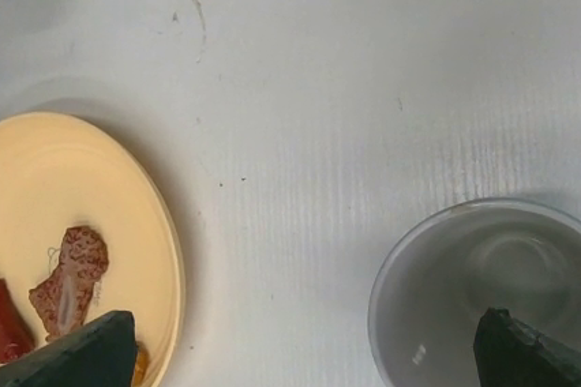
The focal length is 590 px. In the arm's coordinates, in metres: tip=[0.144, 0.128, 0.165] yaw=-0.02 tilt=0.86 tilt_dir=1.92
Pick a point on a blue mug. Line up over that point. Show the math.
Blue mug: pixel (434, 327)
Where the gripper would land: (366, 291)
Error right in the picture: about 0.016 m
Error up in the picture: about -0.018 m
Picture right, in the arm's axes = (cos(yaw), sin(yaw)) = (cos(-0.02), sin(-0.02)) = (1.000, -0.020)
Picture up, in the arm's axes = (-sin(yaw), cos(yaw)) = (0.020, 1.000)
Move = error right * picture right + error up * picture up = 0.016 * (1.000, -0.020) + (-0.018) * (0.020, 1.000) = (0.016, -0.018) m
Goal = tip + move = (0.144, 0.128) + (0.016, -0.018) = (0.160, 0.110) m
Length of the move = sqrt(0.016^2 + (-0.018)^2) = 0.024 m
Lined up before the move (within 0.02 m)? 0.024 >= 0.02, so no
